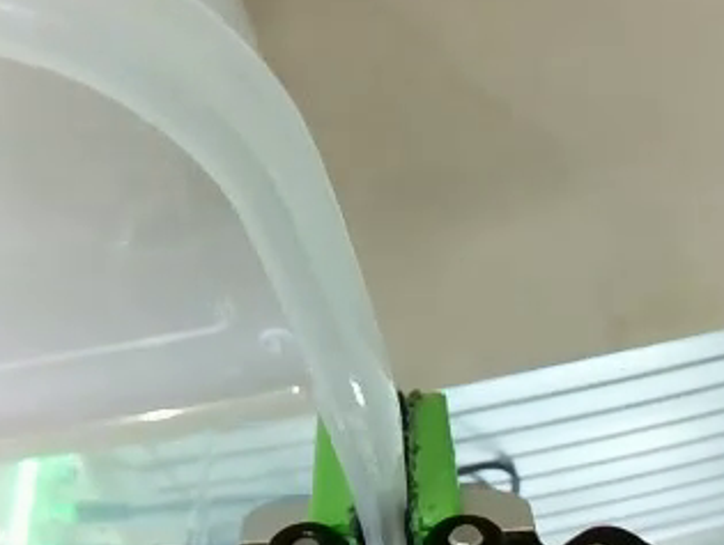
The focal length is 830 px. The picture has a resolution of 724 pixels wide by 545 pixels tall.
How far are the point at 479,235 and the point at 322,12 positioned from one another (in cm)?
8.2

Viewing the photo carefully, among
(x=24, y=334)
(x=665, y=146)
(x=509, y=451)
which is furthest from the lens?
(x=509, y=451)

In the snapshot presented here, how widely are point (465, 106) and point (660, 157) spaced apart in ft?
0.195

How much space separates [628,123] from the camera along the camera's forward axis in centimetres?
21.2

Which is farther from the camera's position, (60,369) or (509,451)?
(509,451)

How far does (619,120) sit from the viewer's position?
0.694ft

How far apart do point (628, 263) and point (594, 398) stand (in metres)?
0.298

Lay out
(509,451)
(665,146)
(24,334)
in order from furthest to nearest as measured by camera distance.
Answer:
(509,451) → (24,334) → (665,146)

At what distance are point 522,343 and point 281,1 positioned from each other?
0.141 meters

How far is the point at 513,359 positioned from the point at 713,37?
126mm

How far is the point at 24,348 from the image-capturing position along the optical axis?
0.250 m

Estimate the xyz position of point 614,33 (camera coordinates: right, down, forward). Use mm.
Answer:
(62, -59, 193)

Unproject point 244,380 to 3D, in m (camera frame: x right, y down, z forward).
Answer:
(-0.036, 0.033, 0.255)

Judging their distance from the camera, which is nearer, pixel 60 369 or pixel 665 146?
pixel 665 146

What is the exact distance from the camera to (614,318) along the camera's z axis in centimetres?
26.5

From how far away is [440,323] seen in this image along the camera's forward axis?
260mm

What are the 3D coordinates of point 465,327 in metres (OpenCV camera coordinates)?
(0.033, 0.018, 0.263)

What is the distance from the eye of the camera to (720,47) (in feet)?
0.645

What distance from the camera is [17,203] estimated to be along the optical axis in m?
0.212

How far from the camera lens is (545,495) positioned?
0.601 meters

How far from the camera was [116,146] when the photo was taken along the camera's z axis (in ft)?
0.659

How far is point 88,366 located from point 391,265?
10.1 centimetres
